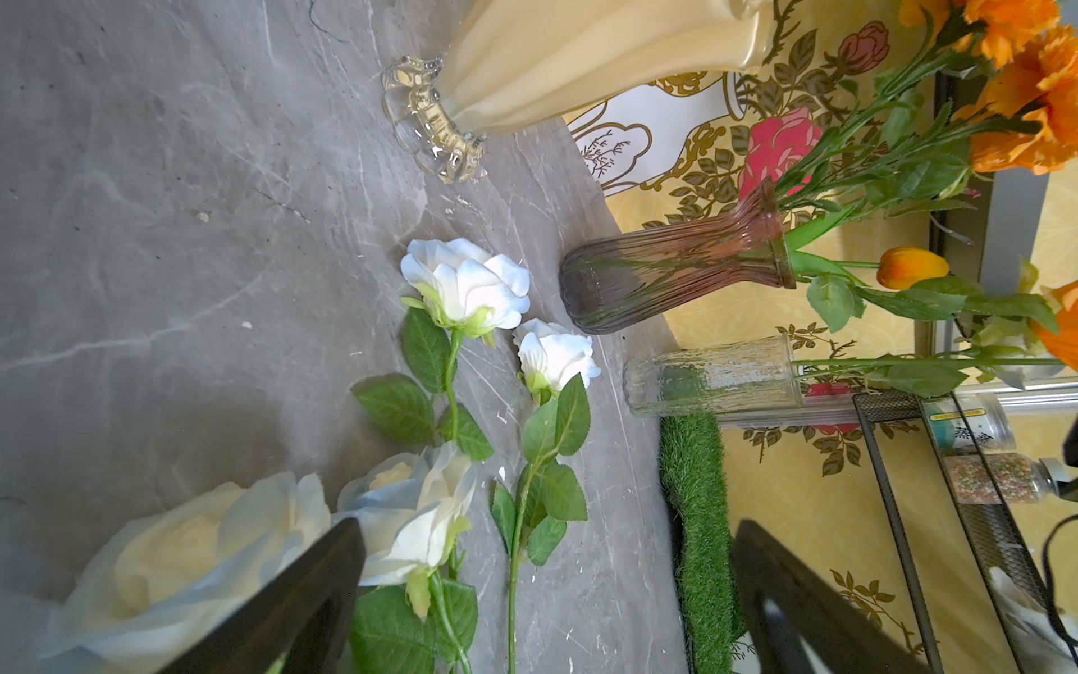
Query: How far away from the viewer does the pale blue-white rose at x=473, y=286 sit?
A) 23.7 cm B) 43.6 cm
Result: A
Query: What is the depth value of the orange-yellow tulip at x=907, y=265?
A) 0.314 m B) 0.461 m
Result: A
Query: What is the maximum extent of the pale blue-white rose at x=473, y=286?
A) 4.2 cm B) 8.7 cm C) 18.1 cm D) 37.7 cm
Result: B
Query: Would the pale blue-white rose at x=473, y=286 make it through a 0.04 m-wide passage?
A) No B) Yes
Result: A
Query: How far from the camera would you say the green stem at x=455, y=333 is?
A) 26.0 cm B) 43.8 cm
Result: A
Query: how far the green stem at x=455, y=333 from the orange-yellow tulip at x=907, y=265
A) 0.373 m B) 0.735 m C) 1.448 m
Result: A
